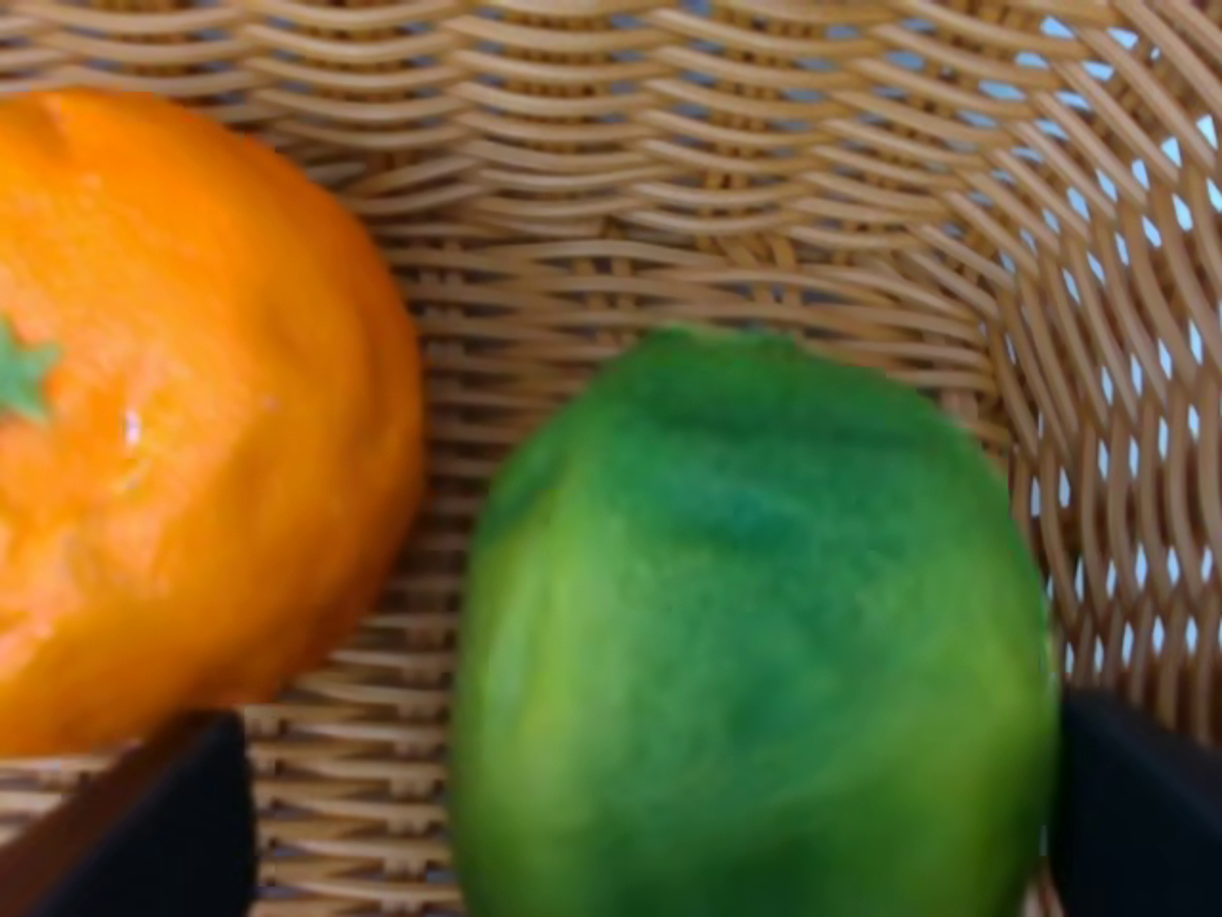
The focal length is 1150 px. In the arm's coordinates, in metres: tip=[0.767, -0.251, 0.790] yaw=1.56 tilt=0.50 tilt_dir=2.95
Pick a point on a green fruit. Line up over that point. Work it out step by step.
Green fruit: at (676, 755)
Where the gripper would land: (654, 762)
Error right in the picture ≈ 0.000 m
Error up in the picture ≈ 0.003 m
Picture right, in the arm's axes = (cos(yaw), sin(yaw)) = (cos(1.56), sin(1.56)) = (0.011, 1.000)
Picture up, in the arm's axes = (-sin(yaw), cos(yaw)) = (-1.000, 0.011)
Move = error right · picture right + error up · picture up = 0.000 · (0.011, 1.000) + 0.003 · (-1.000, 0.011) = (-0.003, 0.000) m
Target = tip + move = (0.767, -0.251) + (-0.003, 0.000) = (0.764, -0.251) m
Distance to move = √((-0.003)² + 0.000²) = 0.003 m
Already lined up (within 0.02 m)? 0.003 < 0.02, so yes
